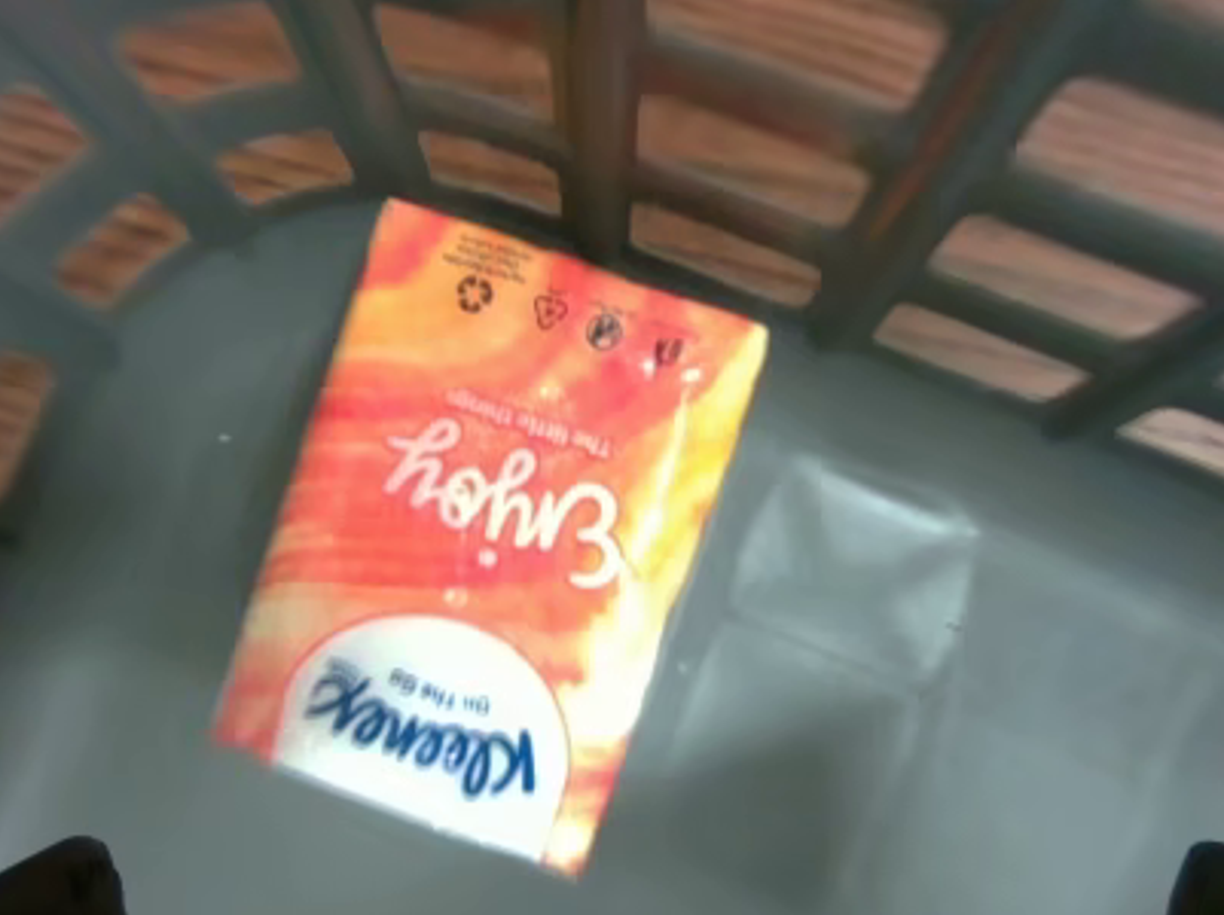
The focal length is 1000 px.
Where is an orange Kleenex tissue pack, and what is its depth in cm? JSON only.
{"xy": [535, 394], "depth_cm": 13.0}
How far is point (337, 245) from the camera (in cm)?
14.6
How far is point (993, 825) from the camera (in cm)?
15.1
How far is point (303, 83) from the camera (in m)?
0.114
